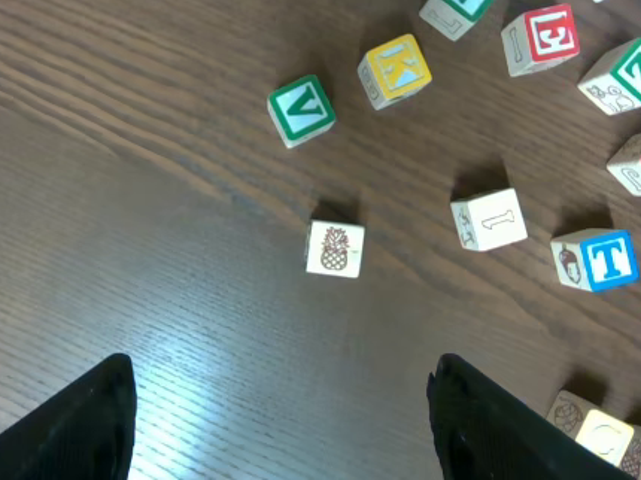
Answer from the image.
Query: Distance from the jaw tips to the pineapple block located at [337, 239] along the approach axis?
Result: 6.7 inches
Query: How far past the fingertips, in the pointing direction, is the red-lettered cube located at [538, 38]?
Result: 8.9 inches
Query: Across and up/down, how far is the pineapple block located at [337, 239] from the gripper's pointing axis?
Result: right by 1.3 inches / down by 2.5 inches
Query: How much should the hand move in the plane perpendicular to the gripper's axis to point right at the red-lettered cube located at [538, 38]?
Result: right by 6.0 inches / up by 1.6 inches
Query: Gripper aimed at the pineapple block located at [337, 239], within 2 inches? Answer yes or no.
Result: no
